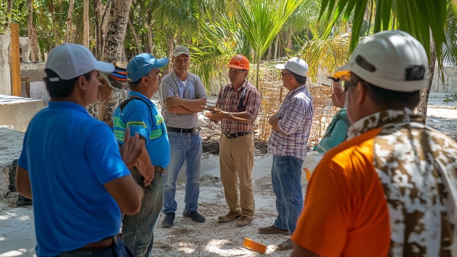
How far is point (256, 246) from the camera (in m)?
4.758
